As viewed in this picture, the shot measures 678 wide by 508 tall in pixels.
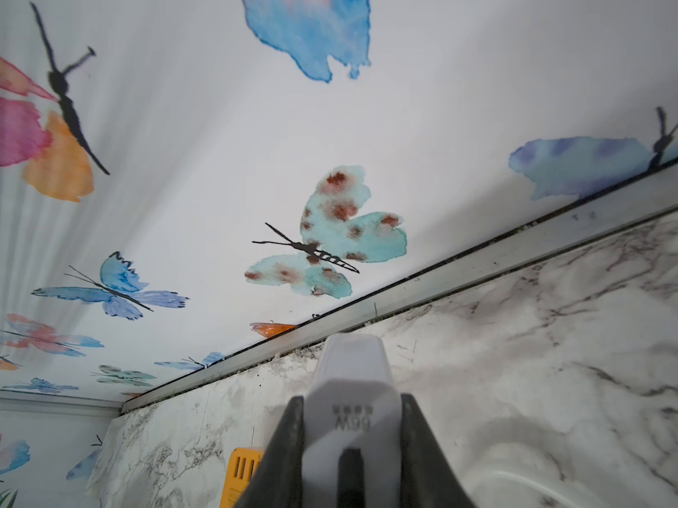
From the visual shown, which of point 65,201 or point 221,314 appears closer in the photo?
point 65,201

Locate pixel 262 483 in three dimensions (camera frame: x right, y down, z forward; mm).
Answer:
(-17, 47, 63)

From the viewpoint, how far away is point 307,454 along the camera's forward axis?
78 millimetres

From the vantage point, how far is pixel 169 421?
43.6 cm

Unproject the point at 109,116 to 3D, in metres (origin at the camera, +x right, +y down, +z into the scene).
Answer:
(-0.107, -0.060, 0.135)

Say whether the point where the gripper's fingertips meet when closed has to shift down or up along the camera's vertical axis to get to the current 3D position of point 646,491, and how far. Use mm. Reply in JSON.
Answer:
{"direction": "down", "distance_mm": 32}

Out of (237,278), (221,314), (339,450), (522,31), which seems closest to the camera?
(339,450)

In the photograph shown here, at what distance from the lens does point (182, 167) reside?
0.16 meters

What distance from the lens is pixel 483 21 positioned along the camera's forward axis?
0.327 feet

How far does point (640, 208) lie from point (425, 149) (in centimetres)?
10.9

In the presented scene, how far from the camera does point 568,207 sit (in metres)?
0.16

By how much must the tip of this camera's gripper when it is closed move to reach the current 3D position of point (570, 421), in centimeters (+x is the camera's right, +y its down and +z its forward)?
(10.1, 1.9, 3.0)

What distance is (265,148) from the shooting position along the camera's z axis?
0.15 meters

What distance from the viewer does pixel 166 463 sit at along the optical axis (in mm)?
389

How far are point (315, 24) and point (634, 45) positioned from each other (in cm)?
11.7

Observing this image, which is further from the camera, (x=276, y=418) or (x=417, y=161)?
(x=276, y=418)

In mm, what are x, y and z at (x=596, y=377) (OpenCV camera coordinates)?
(114, 51, 124)

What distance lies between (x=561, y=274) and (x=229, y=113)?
184mm

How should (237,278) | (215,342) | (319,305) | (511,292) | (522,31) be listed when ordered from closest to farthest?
(522,31)
(511,292)
(237,278)
(319,305)
(215,342)

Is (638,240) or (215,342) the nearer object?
(638,240)

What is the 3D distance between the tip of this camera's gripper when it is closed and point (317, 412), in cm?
1.9

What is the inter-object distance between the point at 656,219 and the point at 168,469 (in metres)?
0.53

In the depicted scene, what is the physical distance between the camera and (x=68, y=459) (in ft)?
2.10

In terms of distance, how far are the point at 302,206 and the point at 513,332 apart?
0.454 feet

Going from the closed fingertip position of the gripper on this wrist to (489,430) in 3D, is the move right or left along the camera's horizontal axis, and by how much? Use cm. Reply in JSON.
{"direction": "right", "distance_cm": 7.5}

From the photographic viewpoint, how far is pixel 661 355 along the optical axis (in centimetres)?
11.3

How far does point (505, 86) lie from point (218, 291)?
0.847 ft
